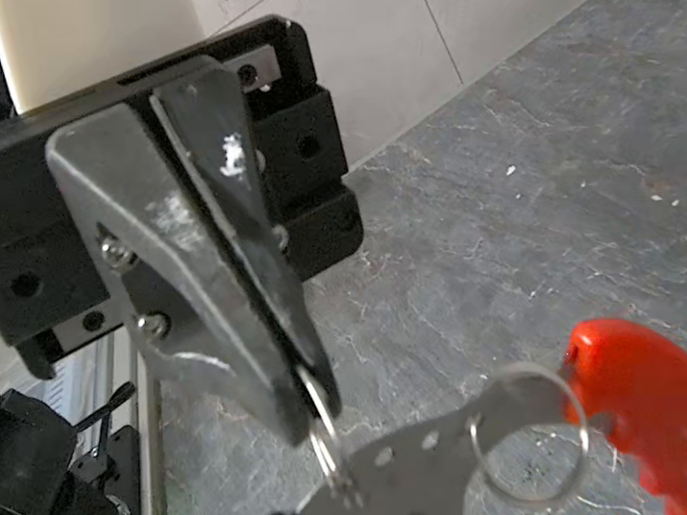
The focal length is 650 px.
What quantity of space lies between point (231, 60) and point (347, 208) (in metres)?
0.057

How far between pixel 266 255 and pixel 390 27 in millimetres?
638

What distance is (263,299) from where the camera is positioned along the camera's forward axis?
0.123m

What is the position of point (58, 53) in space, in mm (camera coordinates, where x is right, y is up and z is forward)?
(-69, 47, 152)

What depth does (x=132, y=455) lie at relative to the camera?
577 millimetres

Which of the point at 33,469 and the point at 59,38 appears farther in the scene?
the point at 33,469

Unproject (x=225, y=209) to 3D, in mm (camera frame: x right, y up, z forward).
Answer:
(-25, 10, 133)

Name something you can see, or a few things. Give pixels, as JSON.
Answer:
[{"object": "keyring", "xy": [584, 449]}]

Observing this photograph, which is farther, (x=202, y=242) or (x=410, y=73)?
(x=410, y=73)

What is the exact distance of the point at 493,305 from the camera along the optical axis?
488 mm

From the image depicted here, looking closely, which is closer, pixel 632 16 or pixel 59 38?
pixel 59 38

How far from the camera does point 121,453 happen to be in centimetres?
58.3

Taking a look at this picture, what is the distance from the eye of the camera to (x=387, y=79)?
2.437 feet

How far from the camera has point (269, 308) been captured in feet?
0.401

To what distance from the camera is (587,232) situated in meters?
0.483

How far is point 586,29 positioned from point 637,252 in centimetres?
29.2

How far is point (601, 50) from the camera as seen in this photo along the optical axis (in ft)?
1.991

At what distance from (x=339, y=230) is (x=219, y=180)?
7.0 centimetres
